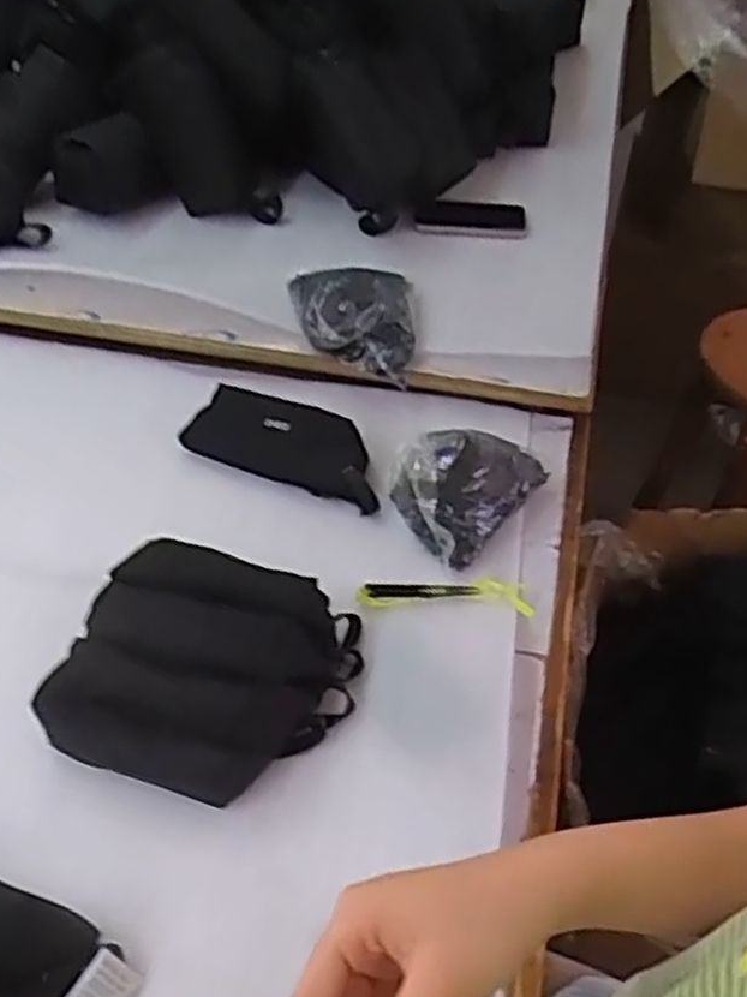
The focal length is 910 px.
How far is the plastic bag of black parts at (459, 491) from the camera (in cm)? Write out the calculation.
Edge pixels: (516, 444), (425, 548)
Actual span: about 13.5 cm
Span in the image = sqrt((516 - 425)^2 + (548 - 444)^2) = 138 px
Depth = focal length * actual span / span in the image = 910 * 13.5 / 138 = 89.0 cm
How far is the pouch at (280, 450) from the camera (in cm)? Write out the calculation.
Edge pixels: (178, 435), (380, 506)
Actual span: about 21.8 cm
Span in the image = sqrt((380 - 178)^2 + (506 - 435)^2) = 214 px
Depth = focal length * actual span / span in the image = 910 * 21.8 / 214 = 92.7 cm
